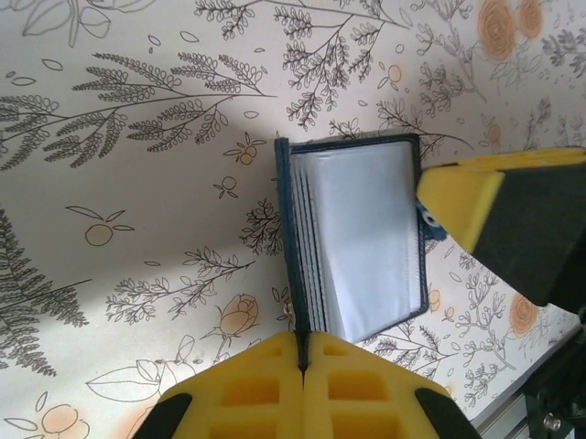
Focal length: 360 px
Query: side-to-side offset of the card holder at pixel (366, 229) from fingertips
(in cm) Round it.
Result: right by 3
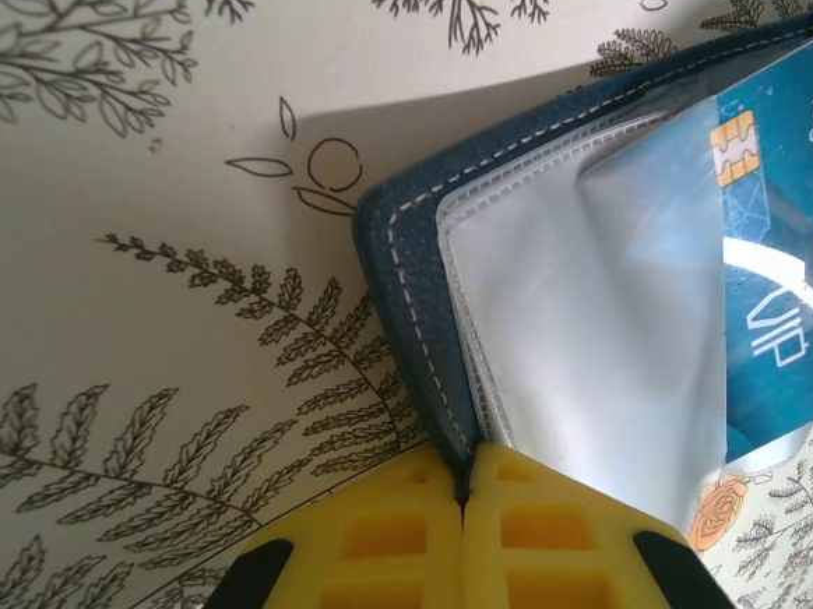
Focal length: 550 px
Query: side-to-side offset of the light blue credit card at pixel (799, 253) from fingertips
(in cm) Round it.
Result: right by 6
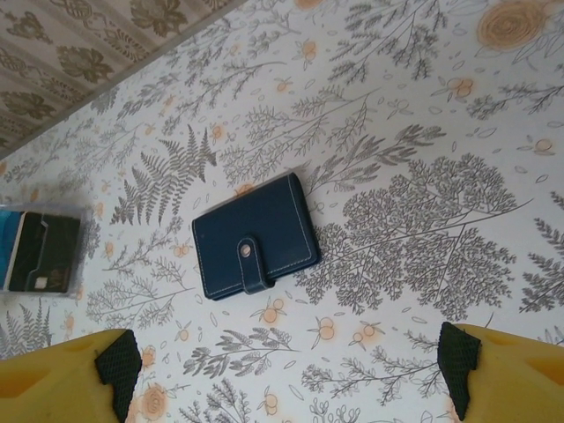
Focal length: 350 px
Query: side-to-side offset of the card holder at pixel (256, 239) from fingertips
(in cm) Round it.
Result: left by 2
